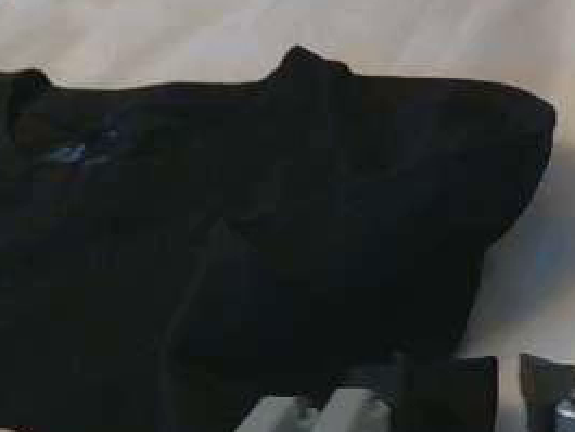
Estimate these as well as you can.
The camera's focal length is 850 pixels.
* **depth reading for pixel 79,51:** 50.3cm
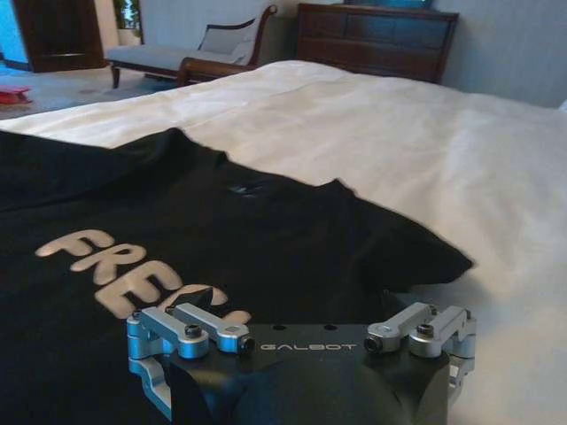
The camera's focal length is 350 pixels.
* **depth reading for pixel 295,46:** 282.4cm
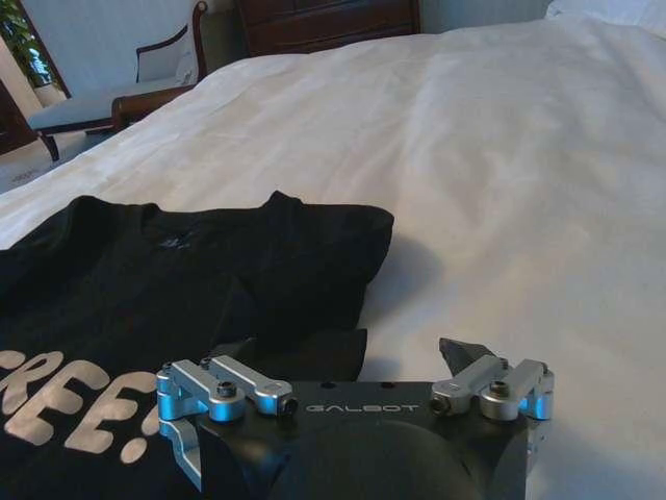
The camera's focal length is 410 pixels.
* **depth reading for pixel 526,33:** 89.9cm
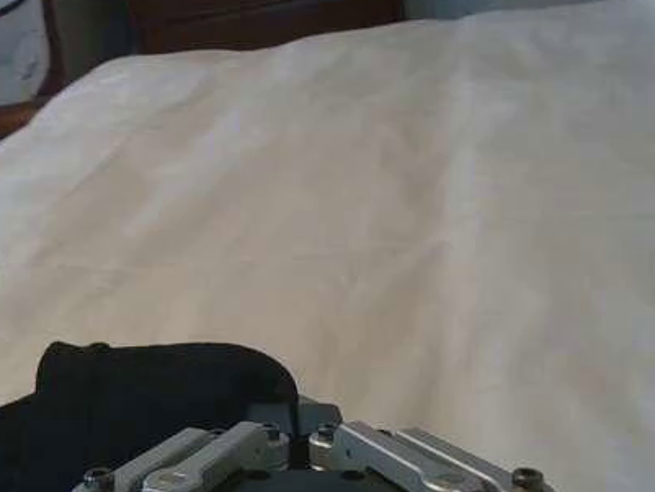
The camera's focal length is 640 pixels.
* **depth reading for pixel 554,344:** 34.8cm
